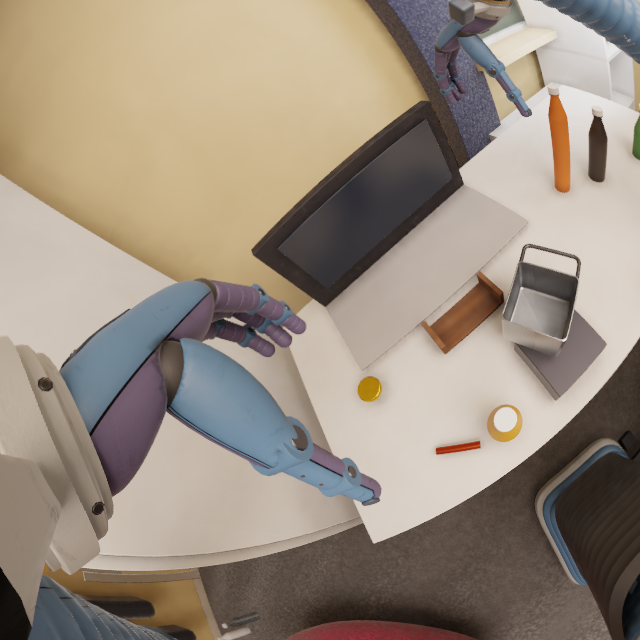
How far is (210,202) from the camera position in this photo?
2.687 ft

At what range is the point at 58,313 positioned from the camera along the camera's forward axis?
37.7 centimetres

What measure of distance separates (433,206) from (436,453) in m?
0.633

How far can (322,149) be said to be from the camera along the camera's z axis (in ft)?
2.708

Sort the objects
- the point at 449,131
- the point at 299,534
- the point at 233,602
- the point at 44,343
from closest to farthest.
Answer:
the point at 44,343 → the point at 299,534 → the point at 449,131 → the point at 233,602

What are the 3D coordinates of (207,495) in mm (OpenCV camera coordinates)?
(-213, 332, 414)

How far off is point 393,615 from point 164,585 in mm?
1879

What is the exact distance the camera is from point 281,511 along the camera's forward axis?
1.680 feet

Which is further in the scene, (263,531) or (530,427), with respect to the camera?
(263,531)

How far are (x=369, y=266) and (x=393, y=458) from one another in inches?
20.02

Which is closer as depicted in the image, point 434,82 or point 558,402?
point 558,402

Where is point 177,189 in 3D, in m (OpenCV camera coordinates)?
(-0.466, -0.427, 0.742)

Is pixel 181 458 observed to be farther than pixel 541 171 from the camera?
No

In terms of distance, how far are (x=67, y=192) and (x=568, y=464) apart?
2063mm

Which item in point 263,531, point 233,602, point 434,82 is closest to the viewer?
point 263,531

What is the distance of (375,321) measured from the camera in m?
0.681

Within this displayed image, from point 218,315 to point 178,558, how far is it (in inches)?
17.95

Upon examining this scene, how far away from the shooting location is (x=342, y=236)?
0.648 m

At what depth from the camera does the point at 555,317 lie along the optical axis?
375 millimetres

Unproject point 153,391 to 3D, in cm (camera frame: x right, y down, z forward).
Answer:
(-4.7, 2.0, 6.5)

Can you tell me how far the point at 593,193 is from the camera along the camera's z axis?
0.398 m

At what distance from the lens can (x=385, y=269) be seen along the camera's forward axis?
2.386 feet

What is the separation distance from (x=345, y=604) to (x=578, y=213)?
1.950 meters
